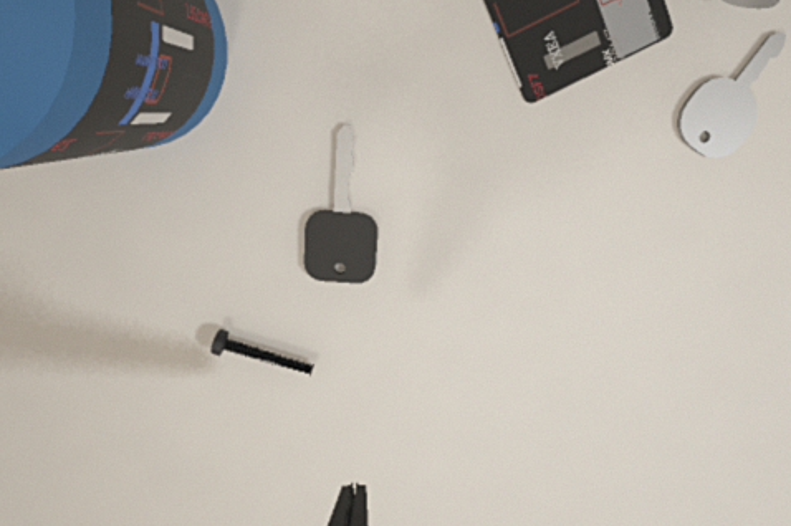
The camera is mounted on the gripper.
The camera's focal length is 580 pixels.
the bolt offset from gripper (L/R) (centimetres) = left by 4.1
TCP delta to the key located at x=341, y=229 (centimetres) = left by 0.9, up by 6.1 and forward by 6.5
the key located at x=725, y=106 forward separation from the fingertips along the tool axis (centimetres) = 6.9
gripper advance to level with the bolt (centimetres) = 6.0
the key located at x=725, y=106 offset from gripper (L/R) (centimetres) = right by 12.3
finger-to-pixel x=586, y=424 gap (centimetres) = 11.2
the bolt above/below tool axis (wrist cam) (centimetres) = up by 1.6
